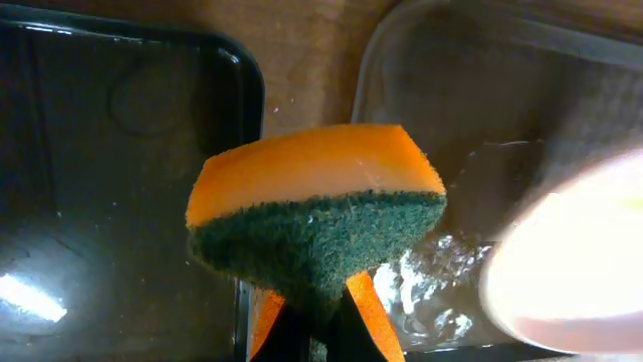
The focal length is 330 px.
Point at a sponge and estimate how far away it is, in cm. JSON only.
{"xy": [315, 200], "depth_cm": 6.5}
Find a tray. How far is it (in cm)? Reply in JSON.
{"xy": [133, 99], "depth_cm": 17.8}
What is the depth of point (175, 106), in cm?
18.5
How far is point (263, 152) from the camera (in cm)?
7.3
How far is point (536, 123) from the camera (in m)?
0.248
